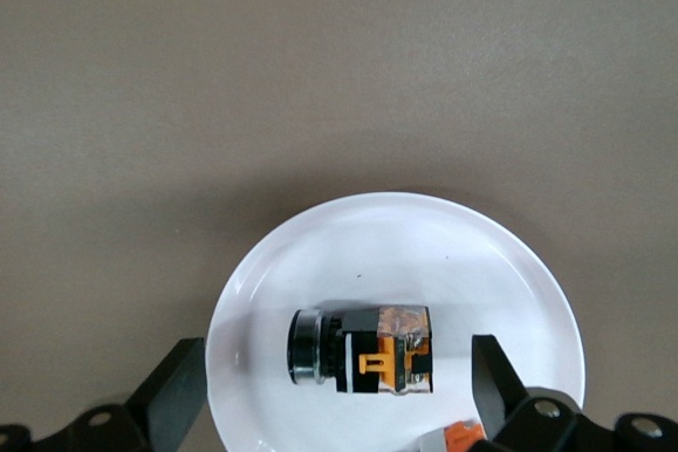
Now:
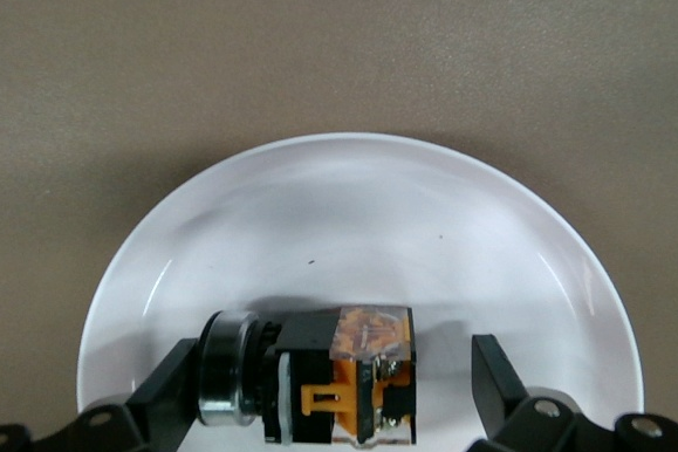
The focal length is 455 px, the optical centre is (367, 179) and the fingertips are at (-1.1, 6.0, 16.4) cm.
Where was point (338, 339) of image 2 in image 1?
[381, 325]
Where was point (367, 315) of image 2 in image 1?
[397, 311]
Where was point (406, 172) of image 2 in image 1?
[423, 215]
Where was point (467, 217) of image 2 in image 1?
[465, 244]
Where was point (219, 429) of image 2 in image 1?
[305, 386]
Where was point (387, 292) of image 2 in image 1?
[410, 294]
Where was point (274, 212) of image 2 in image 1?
[332, 243]
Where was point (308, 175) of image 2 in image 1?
[356, 217]
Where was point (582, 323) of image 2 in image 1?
[545, 317]
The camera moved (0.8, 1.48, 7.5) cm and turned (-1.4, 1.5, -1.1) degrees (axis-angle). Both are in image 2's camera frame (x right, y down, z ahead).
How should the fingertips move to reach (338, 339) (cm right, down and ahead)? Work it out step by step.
In image 1: (381, 325)
Lens distortion: small
Without the rotation = (381, 325) rotated by (1.4, -1.5, 1.1) degrees = (366, 313)
Parallax in x = 366 - 338 = 28 px
Pixels from centre = 366 - 367 = -1 px
Depth = (focal length * move right - pixels from centre * move ahead) / parallax = (455 * 0.8 - (-1) * 7.5) / 28 = (364 - (-7.5)) / 28 = 371.5 / 28 = 13.3 cm
Right of the camera = (x - centre x) * depth / focal length = (338 - 367) * 13.3 / 455 = -0.8 cm
Down from the camera = (y - centre y) * depth / focal length = (339 - 179) * 13.3 / 455 = 4.7 cm
Offset = (right, down, depth) - fingertips = (-0.8, 4.7, 13.3) - (-1.1, 6.0, 16.4) = (0.3, -1.3, -3.1) cm
Between the fingers? maybe
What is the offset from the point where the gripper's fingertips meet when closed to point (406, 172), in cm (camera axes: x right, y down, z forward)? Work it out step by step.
In image 1: (423, 215)
Lens distortion: small
Without the rotation = (423, 215) rotated by (1.4, -1.5, 1.1) degrees = (410, 205)
Parallax in y = 205 - 172 = 33 px
Pixels from centre = 205 - 179 = 26 px
Depth = (focal length * move down - pixels from centre * move ahead) / parallax = (455 * 1.48 - 26 * 7.5) / 33 = (673.4 - 195) / 33 = 478.4 / 33 = 14.5 cm
Right of the camera = (x - centre x) * depth / focal length = (406 - 367) * 14.5 / 455 = 1.2 cm
Down from the camera = (y - centre y) * depth / focal length = (172 - 179) * 14.5 / 455 = -0.2 cm
Offset = (right, down, depth) - fingertips = (1.2, -0.2, 14.5) - (-1.1, 6.0, 16.4) = (2.3, -6.2, -1.9) cm
Between the fingers? no
